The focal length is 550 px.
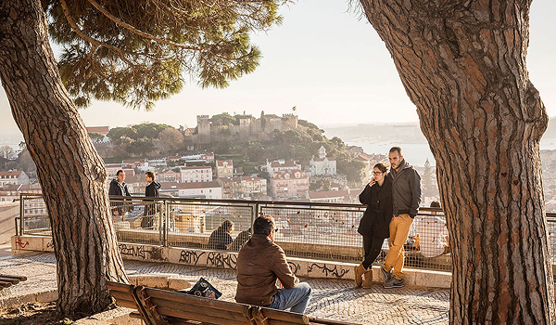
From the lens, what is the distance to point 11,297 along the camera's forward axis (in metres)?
5.89

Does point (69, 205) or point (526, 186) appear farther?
point (69, 205)

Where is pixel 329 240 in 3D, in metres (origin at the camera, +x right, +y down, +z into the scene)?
(0.76, 1.16, 8.09)

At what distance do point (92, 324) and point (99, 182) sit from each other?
1.42 m

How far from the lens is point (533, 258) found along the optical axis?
127 inches

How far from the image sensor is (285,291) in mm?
4762

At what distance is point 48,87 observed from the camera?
527 cm

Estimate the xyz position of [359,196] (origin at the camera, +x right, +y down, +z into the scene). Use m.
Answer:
(1.04, 0.43, 7.03)

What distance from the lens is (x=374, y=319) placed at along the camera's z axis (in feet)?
18.6

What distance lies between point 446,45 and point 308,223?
204 inches

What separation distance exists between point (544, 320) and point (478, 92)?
1412mm

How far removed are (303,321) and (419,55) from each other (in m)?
1.80

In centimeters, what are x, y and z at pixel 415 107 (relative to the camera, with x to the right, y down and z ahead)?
(86, -35, 344)

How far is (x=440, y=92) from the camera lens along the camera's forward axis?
3193 millimetres

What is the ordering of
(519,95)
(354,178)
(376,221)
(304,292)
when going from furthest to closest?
1. (354,178)
2. (376,221)
3. (304,292)
4. (519,95)

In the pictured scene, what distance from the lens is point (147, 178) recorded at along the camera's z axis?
11.1 metres

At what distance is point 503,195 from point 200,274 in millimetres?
5844

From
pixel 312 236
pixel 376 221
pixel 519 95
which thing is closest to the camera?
pixel 519 95

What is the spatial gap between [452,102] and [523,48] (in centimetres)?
53

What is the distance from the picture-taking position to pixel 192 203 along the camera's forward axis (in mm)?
9039

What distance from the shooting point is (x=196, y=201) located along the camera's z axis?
363 inches

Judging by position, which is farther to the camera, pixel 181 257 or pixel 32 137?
pixel 181 257
